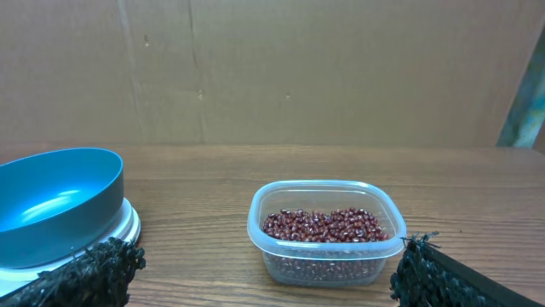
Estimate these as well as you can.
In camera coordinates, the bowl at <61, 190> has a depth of 37.1 centimetres.
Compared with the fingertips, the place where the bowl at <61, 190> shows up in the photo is higher.
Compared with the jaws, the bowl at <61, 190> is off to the left.
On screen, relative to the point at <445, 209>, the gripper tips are lower.
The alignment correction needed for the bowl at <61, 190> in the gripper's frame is 28.4 centimetres left and 13.0 centimetres down.
